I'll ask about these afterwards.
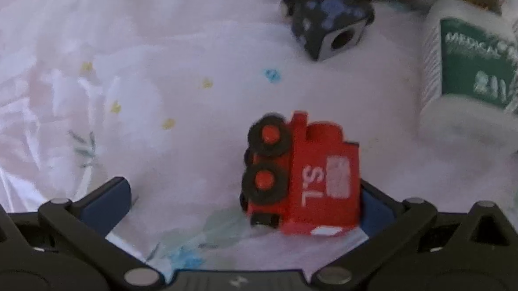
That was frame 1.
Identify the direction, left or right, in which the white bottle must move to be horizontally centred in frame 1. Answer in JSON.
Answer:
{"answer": "left"}
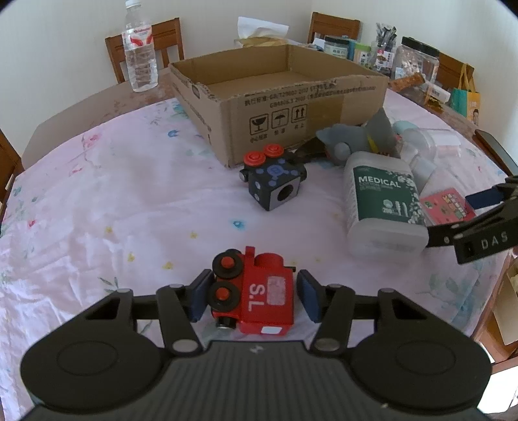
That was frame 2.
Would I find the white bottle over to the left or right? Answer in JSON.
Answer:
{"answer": "left"}
